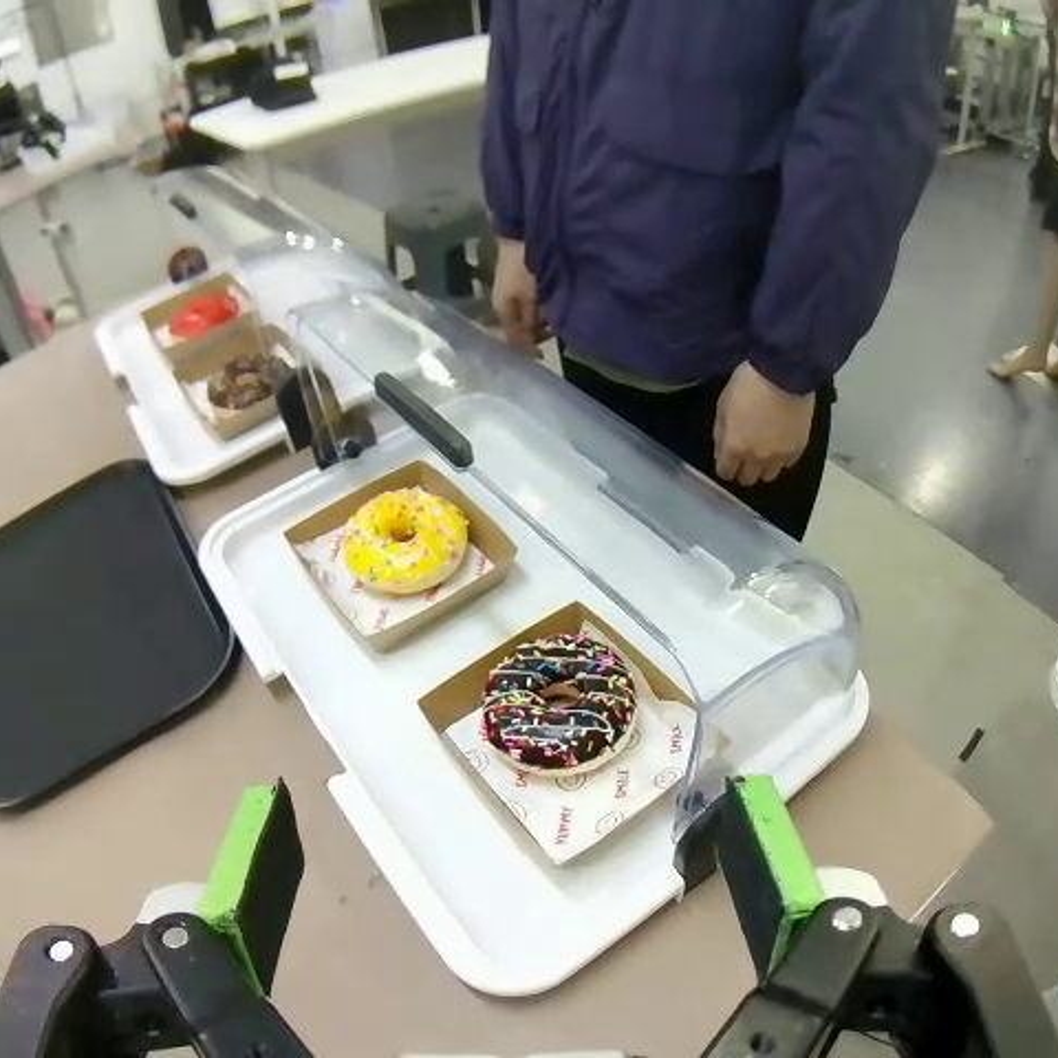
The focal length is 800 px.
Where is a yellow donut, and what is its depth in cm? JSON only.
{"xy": [406, 541], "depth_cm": 60.7}
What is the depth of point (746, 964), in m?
0.38
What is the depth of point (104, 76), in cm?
330.4
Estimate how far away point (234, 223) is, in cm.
72.0
